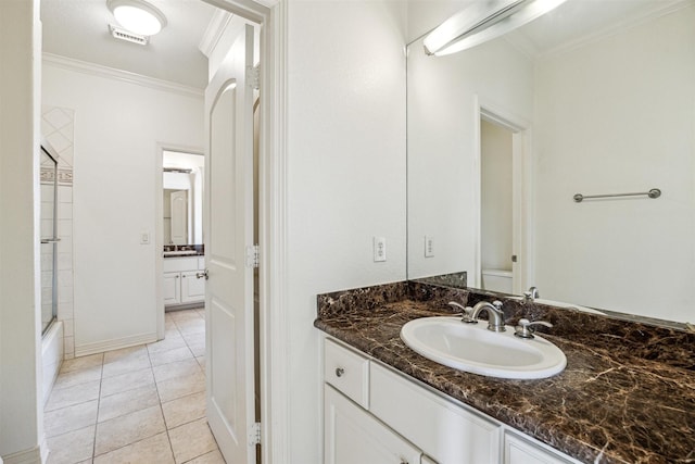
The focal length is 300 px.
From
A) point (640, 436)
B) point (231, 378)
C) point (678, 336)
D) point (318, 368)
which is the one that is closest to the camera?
point (640, 436)

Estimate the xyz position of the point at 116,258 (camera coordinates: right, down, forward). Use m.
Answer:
(-2.23, 0.25, 2.93)

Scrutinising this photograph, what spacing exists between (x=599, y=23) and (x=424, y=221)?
0.93m

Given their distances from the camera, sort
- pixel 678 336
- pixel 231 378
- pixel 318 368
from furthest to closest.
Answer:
pixel 231 378
pixel 318 368
pixel 678 336

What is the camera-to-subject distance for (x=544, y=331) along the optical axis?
1.04m

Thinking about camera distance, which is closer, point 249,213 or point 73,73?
point 249,213

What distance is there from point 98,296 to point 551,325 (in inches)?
140

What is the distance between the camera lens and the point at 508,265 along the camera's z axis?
4.07ft

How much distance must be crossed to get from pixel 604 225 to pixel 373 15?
50.4 inches

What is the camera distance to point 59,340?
97.7 inches

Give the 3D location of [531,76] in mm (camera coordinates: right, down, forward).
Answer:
(695, -586, 1141)

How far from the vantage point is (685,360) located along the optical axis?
0.78 meters

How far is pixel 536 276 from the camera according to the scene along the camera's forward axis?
1.13m

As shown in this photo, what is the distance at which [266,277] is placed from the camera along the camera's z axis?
1143 millimetres

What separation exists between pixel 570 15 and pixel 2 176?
90.5 inches

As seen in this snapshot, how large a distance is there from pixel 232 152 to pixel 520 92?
1238 millimetres

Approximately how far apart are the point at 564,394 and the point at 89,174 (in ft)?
12.0

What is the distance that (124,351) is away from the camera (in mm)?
2869

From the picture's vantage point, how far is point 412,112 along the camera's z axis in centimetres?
152

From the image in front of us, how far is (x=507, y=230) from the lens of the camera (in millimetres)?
1268

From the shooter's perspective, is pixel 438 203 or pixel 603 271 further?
pixel 438 203

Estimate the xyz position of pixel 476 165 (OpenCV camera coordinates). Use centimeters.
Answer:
(60, -31, 141)
